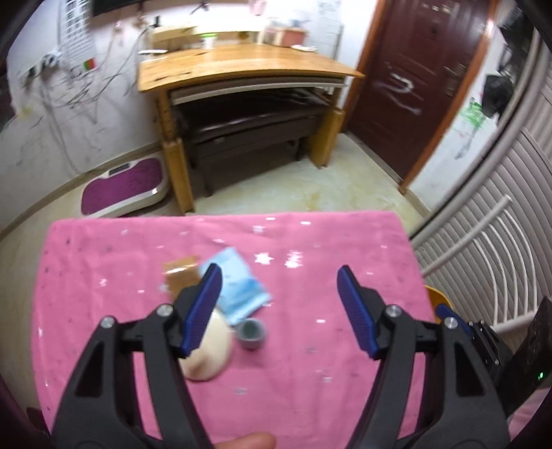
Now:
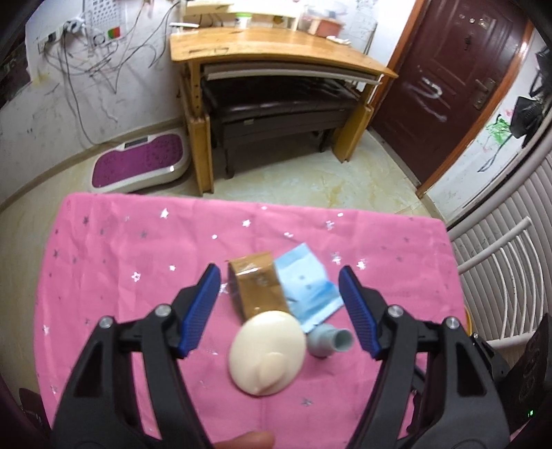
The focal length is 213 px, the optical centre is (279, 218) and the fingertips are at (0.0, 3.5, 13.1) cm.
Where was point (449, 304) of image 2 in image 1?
[404, 298]
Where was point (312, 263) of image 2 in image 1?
[236, 264]
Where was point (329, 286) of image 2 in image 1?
[252, 283]
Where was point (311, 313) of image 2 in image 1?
[235, 308]
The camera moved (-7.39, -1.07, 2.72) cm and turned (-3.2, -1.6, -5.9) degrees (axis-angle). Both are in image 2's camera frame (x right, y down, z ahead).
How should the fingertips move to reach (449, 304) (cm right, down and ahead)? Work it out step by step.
In image 1: (404, 298)
Lens distortion: too large to triangulate
Estimated depth ≈ 20.7 cm
Right of the camera ≈ 23.7 cm
Down from the camera ≈ 12.1 cm
From the fingertips = (right, down, depth) − fingertips = (23.7, 12.1, 20.7) − (0.0, 3.5, 13.1) = (23.7, 8.6, 7.6) cm
Would closing now pinch that exact spot? no
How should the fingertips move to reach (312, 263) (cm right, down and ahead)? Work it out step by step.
In image 1: (236, 264)
Lens distortion: small
Without the rotation = (236, 264) rotated by (3.2, 1.6, 5.9) degrees = (239, 247)
Shift in x = 239 − 312 = -73 px
Pixels from centre = 239 − 279 = -40 px
Depth = (focal length × move right − pixels from centre × move ahead) / shift = (213 × (-7.39) − (-40) × 2.72) / (-73) = (-1574.07 − (-108.8)) / (-73) = -1465.27 / (-73) = 20.1 cm
Right of the camera = (x − centre x) × depth / focal length = (312 − 279) × 20.1 / 213 = 3.1 cm
Down from the camera = (y − centre y) × depth / focal length = (263 − 218) × 20.1 / 213 = 4.2 cm
From the fingertips = (right, down, depth) − fingertips = (3.1, 4.2, 20.1) − (0.0, 3.5, 13.1) = (3.1, 0.7, 7.0) cm
Would closing now pinch that exact spot? no
